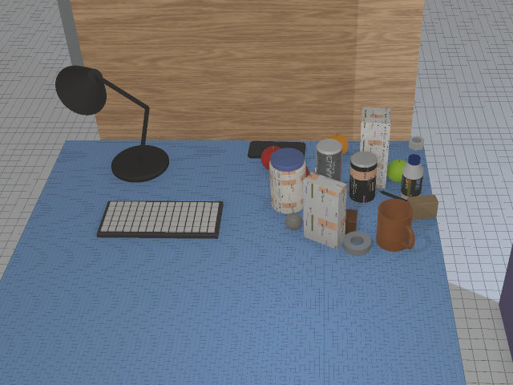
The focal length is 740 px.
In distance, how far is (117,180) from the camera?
2.019 metres

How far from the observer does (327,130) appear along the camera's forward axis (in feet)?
8.099

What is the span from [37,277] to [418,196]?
934 mm

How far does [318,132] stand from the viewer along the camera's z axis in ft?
8.127

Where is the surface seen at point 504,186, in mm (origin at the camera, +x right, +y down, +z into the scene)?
(995, -24, 2983)

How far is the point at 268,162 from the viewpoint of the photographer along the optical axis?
6.497 feet

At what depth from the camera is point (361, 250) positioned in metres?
1.735

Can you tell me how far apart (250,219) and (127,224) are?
307 mm

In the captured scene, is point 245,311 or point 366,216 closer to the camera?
point 245,311

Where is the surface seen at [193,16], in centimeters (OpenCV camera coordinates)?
(-19.0, -53.1, 224.3)

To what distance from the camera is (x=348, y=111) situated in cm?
241.8

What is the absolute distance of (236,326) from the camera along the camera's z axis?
159.7 cm

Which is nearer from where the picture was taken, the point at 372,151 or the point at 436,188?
the point at 372,151

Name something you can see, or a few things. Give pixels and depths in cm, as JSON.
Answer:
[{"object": "keyboard", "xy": [161, 220], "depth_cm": 185.4}, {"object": "can", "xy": [362, 176], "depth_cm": 183.4}]

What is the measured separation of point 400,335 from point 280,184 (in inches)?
18.71

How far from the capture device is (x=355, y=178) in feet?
6.062

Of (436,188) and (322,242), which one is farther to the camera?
(436,188)

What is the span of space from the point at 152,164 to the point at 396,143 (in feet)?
2.238
